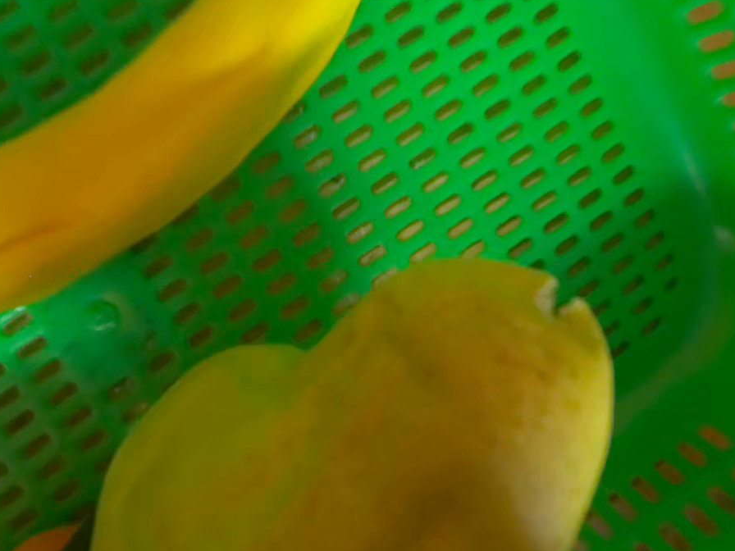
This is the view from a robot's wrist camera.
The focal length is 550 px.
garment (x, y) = no garment in this image
range to the banana at <33, 195> (cm) = 9.7
point <33, 93> z distance from camera (cm) = 11.9
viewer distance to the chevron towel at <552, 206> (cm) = no chevron towel visible
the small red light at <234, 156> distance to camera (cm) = no small red light in this image
